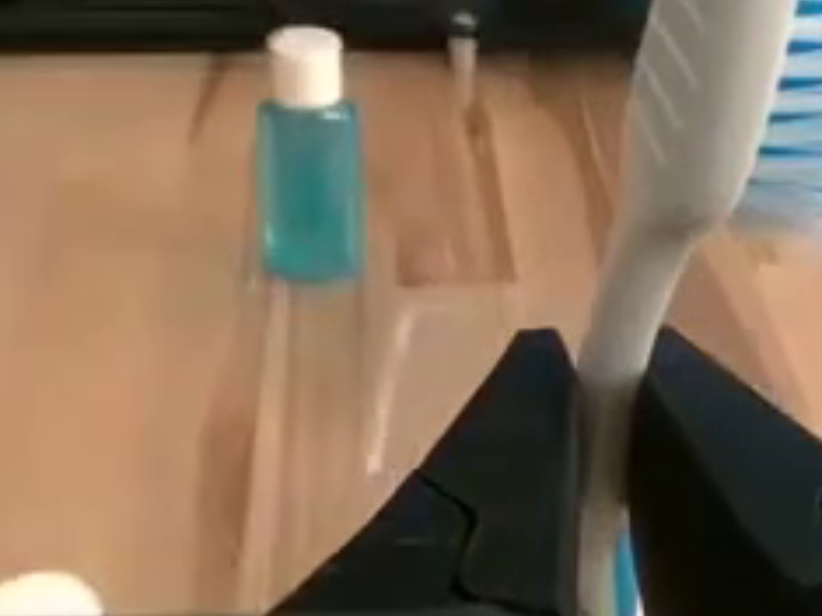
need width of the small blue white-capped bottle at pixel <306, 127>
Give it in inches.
1.4 inches wide.
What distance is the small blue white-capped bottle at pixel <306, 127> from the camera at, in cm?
About 37.7 centimetres from the camera.
